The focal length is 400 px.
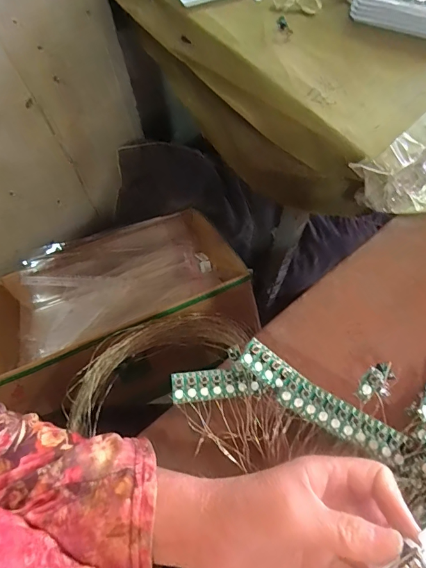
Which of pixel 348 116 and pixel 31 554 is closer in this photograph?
pixel 31 554

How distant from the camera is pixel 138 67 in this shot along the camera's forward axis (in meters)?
0.86

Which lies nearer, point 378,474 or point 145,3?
point 378,474

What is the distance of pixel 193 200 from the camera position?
2.640ft

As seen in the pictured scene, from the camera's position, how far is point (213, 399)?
301 mm

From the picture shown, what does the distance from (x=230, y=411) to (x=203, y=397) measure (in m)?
0.03

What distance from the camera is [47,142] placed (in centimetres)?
63.9

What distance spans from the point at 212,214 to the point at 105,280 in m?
0.26

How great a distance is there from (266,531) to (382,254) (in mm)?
244

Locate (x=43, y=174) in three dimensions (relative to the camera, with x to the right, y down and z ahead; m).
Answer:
(-0.298, -0.192, 0.684)

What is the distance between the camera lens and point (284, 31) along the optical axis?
1.371 feet

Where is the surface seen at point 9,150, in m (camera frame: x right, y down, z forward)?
(-0.317, -0.208, 0.605)

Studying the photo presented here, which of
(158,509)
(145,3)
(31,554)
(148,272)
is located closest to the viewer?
(31,554)

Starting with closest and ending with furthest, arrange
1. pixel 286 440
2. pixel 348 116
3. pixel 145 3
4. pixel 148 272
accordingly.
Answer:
pixel 286 440 < pixel 348 116 < pixel 145 3 < pixel 148 272

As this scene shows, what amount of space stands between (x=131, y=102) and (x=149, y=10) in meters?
0.25

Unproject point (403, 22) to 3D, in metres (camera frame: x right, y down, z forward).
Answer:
(0.206, -0.283, 0.409)

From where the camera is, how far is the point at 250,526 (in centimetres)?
22.9

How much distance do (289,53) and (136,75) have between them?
584 millimetres

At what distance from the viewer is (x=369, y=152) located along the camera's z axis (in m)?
0.37

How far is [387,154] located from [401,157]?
1.2 cm

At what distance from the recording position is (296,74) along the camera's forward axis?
1.307 feet

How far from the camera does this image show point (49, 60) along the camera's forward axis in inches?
21.79

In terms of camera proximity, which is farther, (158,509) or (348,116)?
(348,116)
